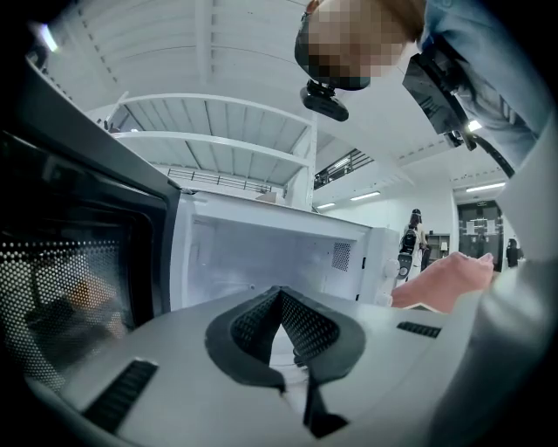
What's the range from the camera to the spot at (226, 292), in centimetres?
It's roughly 33.9cm from the lens.
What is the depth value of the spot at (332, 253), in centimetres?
I'd say 29.8cm.
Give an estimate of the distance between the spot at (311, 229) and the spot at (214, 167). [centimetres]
About 135.8cm apart.
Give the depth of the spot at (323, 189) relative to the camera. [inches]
That's 195.0in.
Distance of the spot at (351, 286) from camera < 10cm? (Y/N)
N
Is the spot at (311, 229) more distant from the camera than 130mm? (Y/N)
Y
